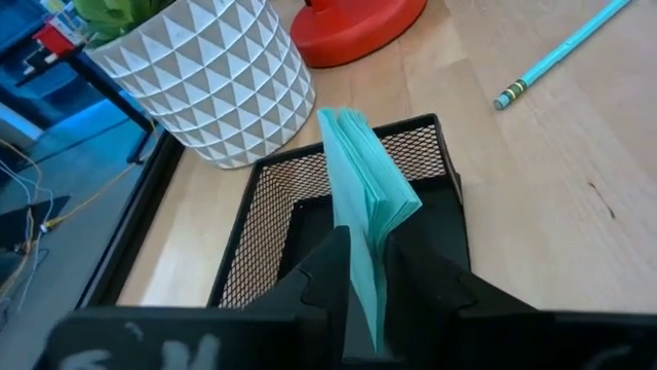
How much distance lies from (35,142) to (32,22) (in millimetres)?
1282

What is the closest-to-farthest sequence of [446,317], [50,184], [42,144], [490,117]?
[446,317] → [490,117] → [50,184] → [42,144]

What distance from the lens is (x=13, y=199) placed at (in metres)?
3.017

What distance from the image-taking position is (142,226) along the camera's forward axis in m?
0.299

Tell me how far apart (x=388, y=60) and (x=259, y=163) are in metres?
0.177

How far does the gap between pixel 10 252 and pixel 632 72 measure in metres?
3.348

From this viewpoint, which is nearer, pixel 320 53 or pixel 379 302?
pixel 379 302

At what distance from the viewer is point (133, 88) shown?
0.769ft

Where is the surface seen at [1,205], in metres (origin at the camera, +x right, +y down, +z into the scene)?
(-3.060, 0.157, 3.053)

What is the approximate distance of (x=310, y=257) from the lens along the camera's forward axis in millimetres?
83

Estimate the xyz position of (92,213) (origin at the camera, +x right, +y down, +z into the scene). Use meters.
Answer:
(-1.595, 0.168, 2.199)

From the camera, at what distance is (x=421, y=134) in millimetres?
173

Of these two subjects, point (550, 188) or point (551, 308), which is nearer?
point (551, 308)

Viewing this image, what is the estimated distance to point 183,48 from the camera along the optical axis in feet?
0.690

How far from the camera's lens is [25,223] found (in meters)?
2.583

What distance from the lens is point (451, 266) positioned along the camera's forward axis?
7.6 cm

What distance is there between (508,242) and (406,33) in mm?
237
